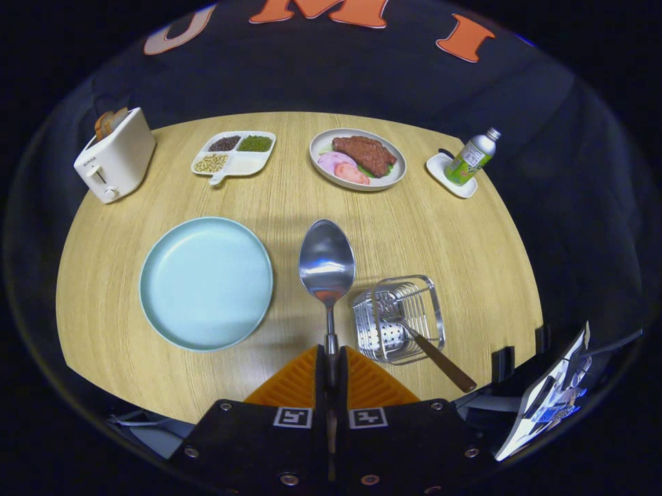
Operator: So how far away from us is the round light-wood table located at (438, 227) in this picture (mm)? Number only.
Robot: 403
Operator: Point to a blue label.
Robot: Not in this picture.
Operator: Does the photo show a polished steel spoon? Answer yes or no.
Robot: Yes.
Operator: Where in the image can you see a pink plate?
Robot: Can't see any pink plate.
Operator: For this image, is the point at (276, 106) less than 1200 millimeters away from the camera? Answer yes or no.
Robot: Yes.
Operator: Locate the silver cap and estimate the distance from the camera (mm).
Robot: (493, 134), 325 millimeters
